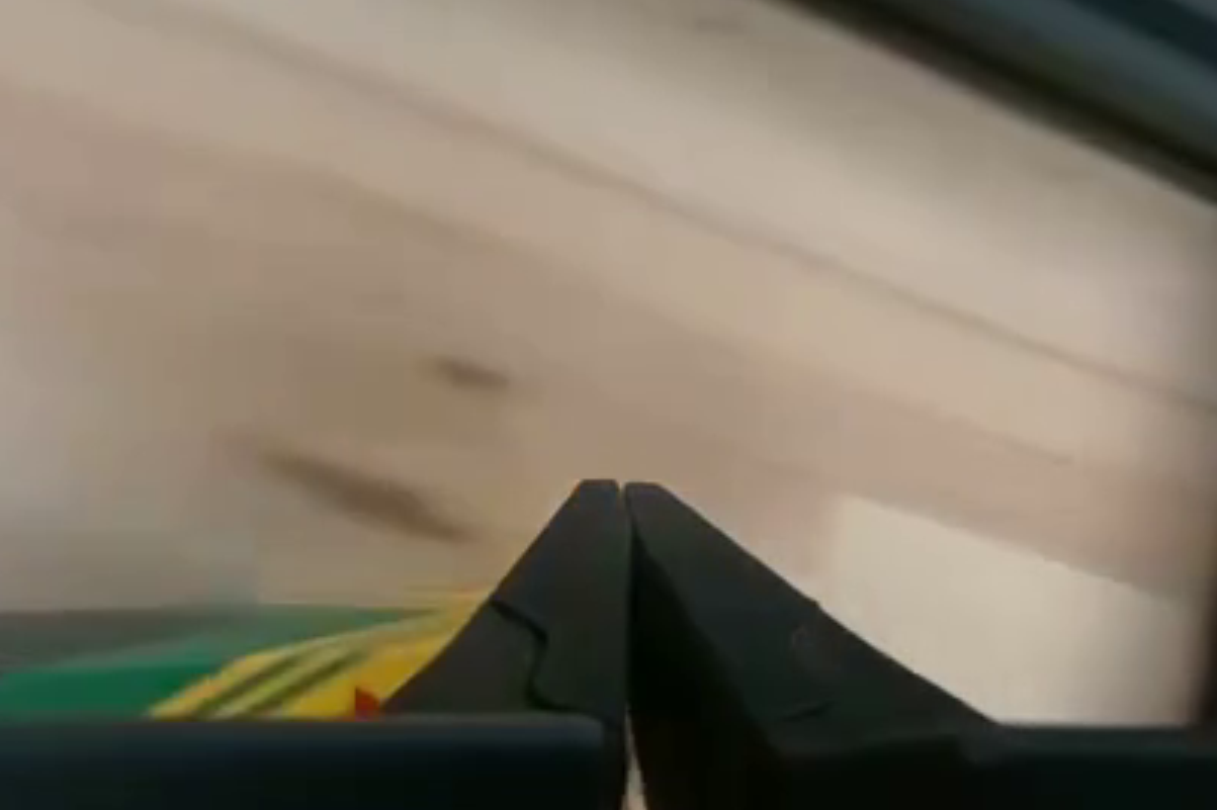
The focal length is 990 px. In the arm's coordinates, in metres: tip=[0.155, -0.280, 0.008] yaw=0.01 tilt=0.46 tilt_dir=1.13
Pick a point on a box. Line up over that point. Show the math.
Box: pixel (374, 659)
Where the gripper would land: (588, 501)
Error right in the picture ≈ -0.029 m
Error up in the picture ≈ -0.013 m
Picture right, in the arm's axes = (cos(yaw), sin(yaw)) = (cos(0.01), sin(0.01)) = (1.000, 0.010)
Picture up, in the arm's axes = (-sin(yaw), cos(yaw)) = (-0.010, 1.000)
Move = error right × picture right + error up × picture up = -0.029 × (1.000, 0.010) + (-0.013) × (-0.010, 1.000) = (-0.029, -0.013) m
New position = tip + move = (0.155, -0.280) + (-0.029, -0.013) = (0.126, -0.293) m
Length of the move = √((-0.029)² + (-0.013)²) = 0.032 m
Lined up before the move (within 0.02 m)? 0.032 ≥ 0.02, so no
